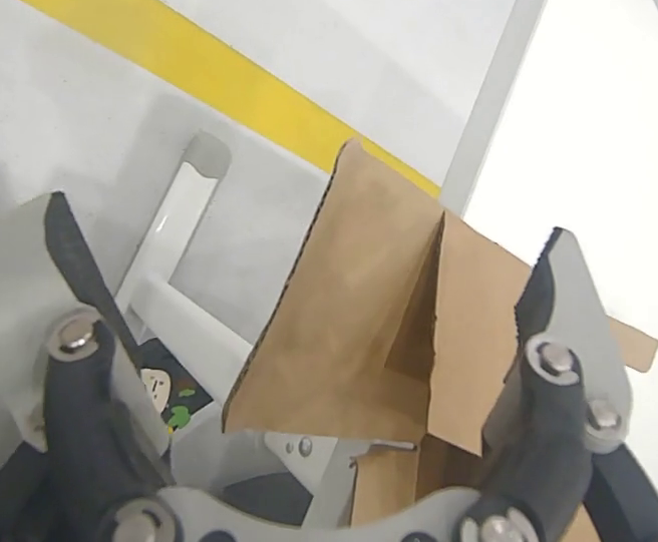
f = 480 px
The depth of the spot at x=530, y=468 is 0.07 meters.
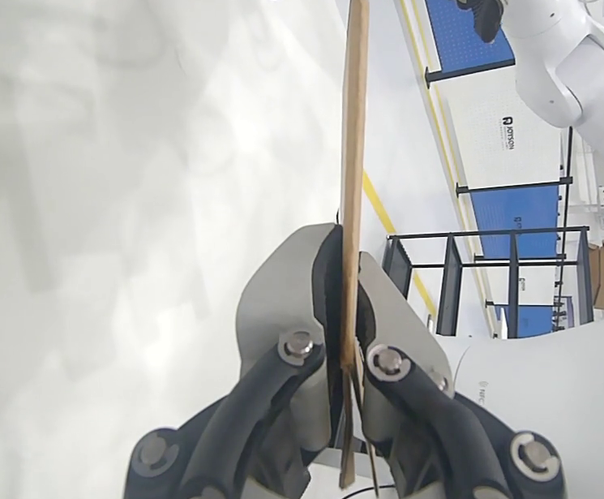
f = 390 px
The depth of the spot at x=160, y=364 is 0.30 meters.
